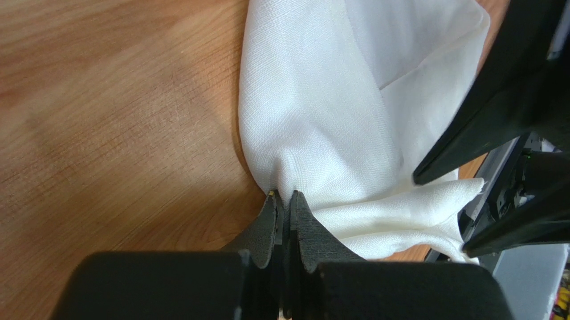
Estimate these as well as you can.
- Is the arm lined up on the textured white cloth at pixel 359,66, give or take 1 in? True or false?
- False.
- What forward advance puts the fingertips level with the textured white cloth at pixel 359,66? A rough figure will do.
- 8 cm.
